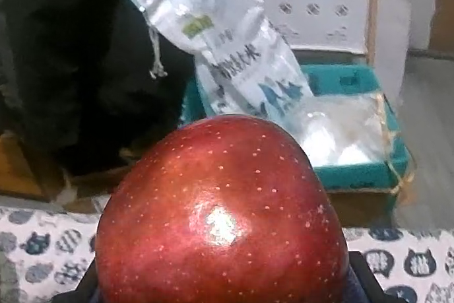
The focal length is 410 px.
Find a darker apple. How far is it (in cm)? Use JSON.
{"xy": [222, 259], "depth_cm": 7.5}
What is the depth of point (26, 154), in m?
0.93
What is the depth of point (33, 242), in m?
0.47
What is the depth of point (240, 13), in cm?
63.8
